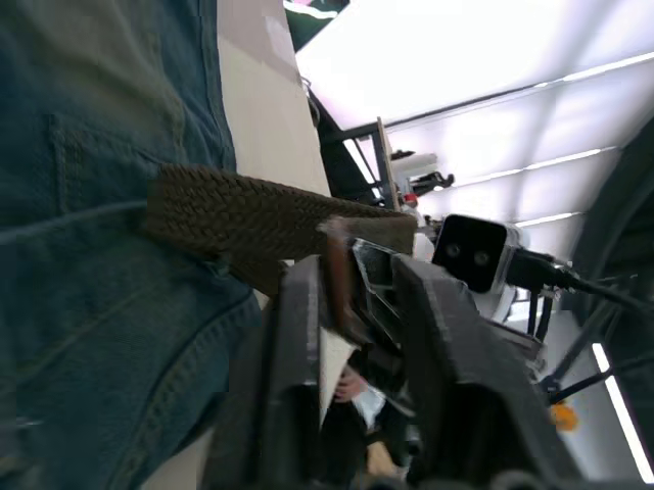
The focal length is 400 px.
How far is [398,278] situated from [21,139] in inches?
5.96

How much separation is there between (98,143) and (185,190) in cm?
5.5

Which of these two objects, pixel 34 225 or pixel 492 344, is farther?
pixel 34 225

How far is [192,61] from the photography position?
11.69 inches

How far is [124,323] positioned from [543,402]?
0.166 meters

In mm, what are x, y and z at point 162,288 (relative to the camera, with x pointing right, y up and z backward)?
(-83, -22, -205)

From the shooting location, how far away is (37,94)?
0.160 meters

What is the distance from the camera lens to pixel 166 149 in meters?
0.238

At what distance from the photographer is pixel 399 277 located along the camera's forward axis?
3.66 inches

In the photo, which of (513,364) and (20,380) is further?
(20,380)

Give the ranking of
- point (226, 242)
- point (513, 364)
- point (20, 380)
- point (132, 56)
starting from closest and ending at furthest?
point (513, 364), point (20, 380), point (226, 242), point (132, 56)

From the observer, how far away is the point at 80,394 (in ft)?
0.459

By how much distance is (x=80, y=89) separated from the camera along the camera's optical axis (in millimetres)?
182

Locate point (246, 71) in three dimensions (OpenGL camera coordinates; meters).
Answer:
(-0.083, 0.180, -0.417)

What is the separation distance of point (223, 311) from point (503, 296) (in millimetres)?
168

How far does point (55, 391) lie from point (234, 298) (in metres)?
0.140

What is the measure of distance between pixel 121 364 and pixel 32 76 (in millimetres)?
122

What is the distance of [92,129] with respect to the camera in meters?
0.184

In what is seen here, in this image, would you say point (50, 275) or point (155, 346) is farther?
point (155, 346)

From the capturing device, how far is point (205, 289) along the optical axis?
0.240 m

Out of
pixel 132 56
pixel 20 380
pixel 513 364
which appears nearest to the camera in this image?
pixel 513 364

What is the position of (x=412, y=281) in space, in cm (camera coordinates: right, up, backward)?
(1.7, -0.7, -8.2)

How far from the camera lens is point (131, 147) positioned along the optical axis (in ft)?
0.680
